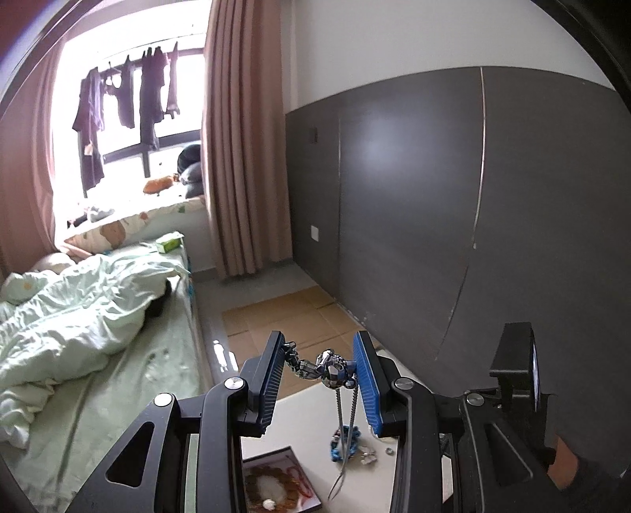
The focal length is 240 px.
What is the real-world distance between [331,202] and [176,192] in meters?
1.337

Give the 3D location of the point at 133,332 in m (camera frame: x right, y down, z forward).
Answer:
(-0.553, 0.173, 0.565)

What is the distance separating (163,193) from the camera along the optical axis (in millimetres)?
1703

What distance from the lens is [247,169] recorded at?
1428 mm

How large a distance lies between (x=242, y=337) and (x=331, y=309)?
1.783 ft

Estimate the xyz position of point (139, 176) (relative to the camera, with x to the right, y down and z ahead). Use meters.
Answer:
(-1.813, -1.001, 1.837)

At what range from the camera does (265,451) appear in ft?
1.115

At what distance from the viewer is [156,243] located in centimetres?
112.6

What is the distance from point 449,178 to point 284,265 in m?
1.499

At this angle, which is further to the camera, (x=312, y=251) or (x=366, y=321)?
(x=312, y=251)

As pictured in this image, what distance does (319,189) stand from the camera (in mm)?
1336

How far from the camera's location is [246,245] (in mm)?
1635

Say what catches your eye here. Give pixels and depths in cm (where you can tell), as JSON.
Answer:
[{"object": "silver chain necklace", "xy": [323, 364]}, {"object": "small ring", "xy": [389, 451]}, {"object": "blue braided bracelet", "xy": [345, 441]}, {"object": "white table", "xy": [303, 410], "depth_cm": 42.2}]

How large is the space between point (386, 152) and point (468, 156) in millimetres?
353

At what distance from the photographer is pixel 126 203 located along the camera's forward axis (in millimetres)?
1576

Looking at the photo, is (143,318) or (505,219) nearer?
(505,219)

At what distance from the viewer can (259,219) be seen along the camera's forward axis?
1.650 m

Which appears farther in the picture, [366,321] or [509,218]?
[366,321]
